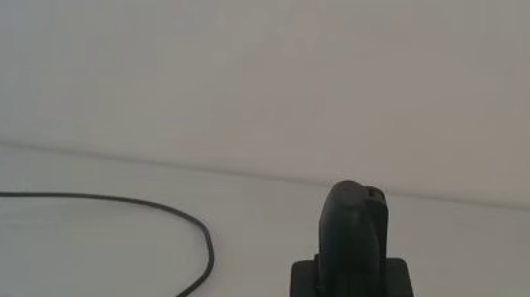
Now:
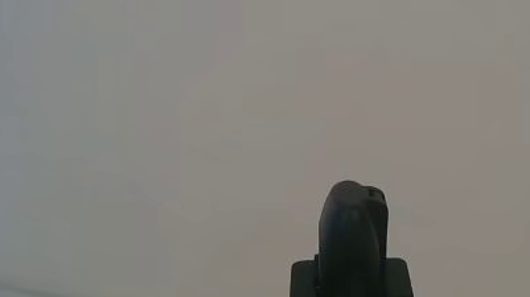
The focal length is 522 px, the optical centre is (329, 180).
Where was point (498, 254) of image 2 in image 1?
[493, 66]
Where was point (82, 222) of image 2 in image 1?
[40, 56]
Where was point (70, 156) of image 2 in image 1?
out of view
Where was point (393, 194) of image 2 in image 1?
[382, 3]
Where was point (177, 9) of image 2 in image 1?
out of view
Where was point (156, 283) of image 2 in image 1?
[129, 120]
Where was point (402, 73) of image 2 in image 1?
out of view
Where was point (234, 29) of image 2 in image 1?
out of view
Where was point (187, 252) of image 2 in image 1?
[159, 84]
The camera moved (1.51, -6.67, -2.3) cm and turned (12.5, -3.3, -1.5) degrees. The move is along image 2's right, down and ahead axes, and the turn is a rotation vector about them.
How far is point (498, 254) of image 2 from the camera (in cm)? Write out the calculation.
Match in image 1: (493, 66)
Lens distortion: small
With the camera's turn undone = (493, 66) rotated by (-12.5, 3.3, 1.5) degrees = (524, 185)
Disparity in y = 185 - 254 = -69 px
Pixels from centre = 185 - 180 = 5 px
Depth = (focal length * move down - pixels from centre * move ahead) / disparity = (522 * (-6.67) - 5 * (-2.3)) / (-69) = (-3481.74 - (-11.5)) / (-69) = -3470.24 / (-69) = 50.3 cm
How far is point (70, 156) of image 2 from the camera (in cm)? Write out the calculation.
Match in image 1: out of view, so can't triangulate
Estimated depth ≈ 59.6 cm
